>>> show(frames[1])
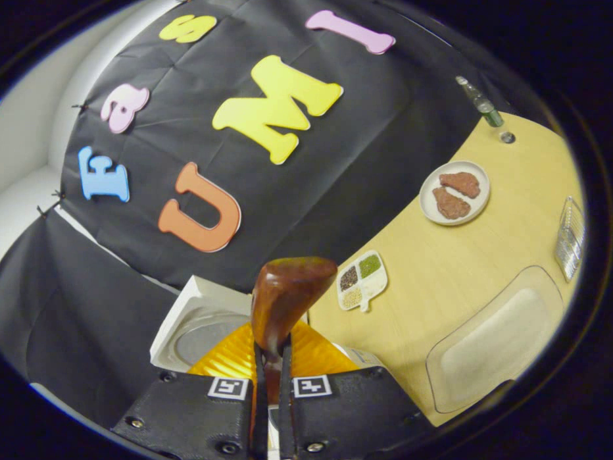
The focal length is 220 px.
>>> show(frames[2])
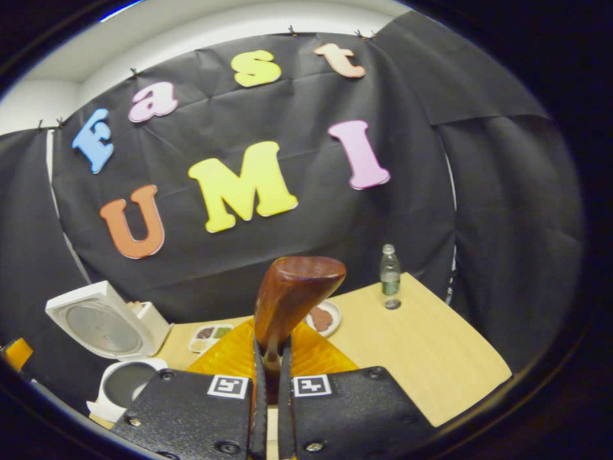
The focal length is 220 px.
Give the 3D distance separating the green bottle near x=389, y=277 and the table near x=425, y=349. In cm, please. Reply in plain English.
My estimate is 25.6 cm.
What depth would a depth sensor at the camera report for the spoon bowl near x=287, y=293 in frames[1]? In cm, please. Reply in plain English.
I'd estimate 7.6 cm.
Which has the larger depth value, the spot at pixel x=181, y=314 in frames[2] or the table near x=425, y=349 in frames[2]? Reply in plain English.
The spot at pixel x=181, y=314 in frames[2] is more distant.
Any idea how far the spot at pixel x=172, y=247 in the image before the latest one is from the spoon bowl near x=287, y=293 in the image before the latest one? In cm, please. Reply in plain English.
Approximately 79.9 cm.
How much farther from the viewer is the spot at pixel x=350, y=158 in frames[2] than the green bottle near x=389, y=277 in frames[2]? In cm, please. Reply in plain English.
Roughly 21.1 cm.
